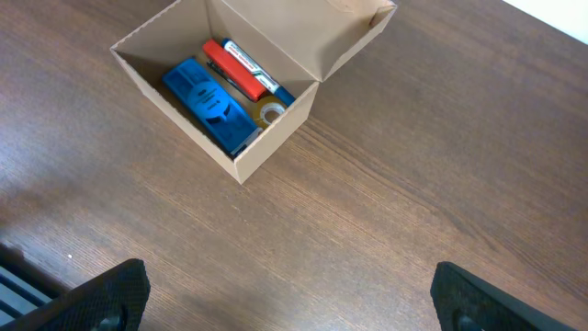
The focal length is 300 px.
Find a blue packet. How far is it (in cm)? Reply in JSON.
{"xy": [203, 96], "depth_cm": 39.6}
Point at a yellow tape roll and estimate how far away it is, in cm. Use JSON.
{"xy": [270, 108], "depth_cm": 41.8}
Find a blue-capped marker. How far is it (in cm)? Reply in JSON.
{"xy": [230, 46], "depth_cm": 40.3}
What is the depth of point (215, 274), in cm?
36.4
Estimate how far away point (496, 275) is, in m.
0.397
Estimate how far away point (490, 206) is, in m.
0.422
